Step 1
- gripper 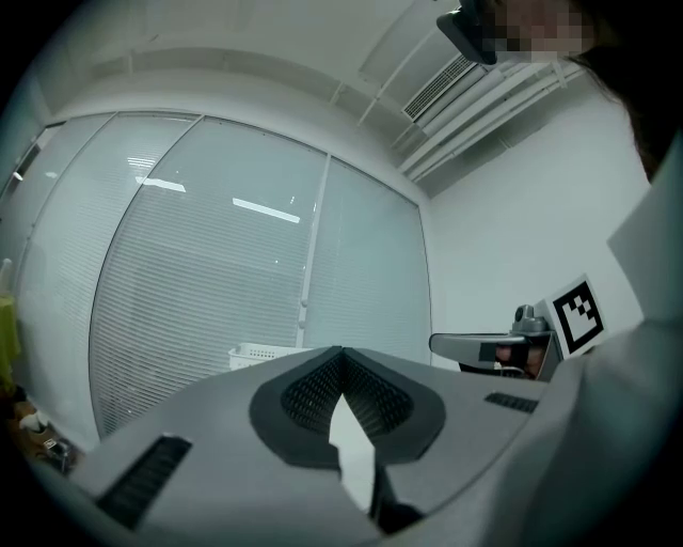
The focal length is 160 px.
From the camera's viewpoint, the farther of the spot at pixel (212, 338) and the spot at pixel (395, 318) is the spot at pixel (395, 318).
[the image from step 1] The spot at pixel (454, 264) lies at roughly 131.6 centimetres from the camera.
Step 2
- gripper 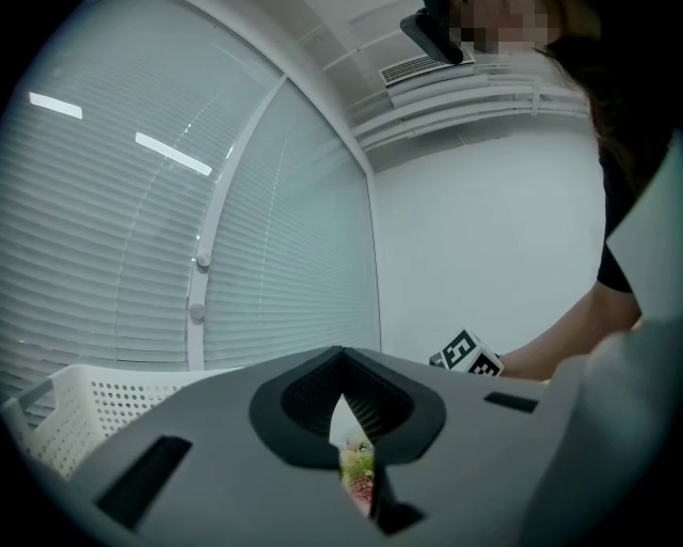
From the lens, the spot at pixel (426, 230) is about 124.6 centimetres away.
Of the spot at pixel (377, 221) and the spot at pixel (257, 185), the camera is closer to the spot at pixel (257, 185).
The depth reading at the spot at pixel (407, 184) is 152.1 centimetres.
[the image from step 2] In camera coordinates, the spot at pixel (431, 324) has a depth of 100.9 centimetres.
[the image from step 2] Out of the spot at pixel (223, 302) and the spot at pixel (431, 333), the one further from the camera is the spot at pixel (431, 333).
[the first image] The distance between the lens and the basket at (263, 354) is 62.2 centimetres.
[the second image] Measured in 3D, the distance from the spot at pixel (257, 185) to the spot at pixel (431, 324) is 124.0 centimetres.
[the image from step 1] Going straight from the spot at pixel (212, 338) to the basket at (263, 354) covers 23.6 centimetres.
